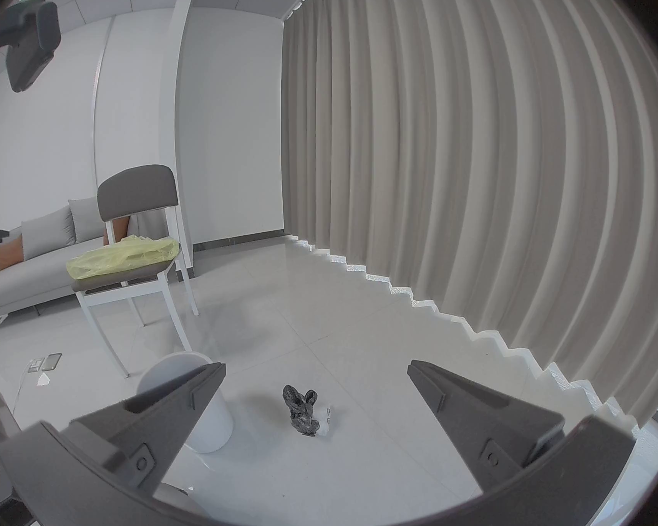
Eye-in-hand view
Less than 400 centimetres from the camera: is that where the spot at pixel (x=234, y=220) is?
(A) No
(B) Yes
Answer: (B)
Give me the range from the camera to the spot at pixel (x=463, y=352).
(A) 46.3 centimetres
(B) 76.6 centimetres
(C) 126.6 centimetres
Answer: (B)
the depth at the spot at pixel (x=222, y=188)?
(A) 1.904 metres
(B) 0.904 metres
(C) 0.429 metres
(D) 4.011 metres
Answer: (A)
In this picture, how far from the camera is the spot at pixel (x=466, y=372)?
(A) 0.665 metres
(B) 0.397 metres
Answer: (A)
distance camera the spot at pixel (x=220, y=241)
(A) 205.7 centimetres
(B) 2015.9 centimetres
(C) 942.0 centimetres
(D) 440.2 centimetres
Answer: (A)
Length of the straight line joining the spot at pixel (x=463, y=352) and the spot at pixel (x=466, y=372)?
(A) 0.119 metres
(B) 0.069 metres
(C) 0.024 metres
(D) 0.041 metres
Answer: (A)
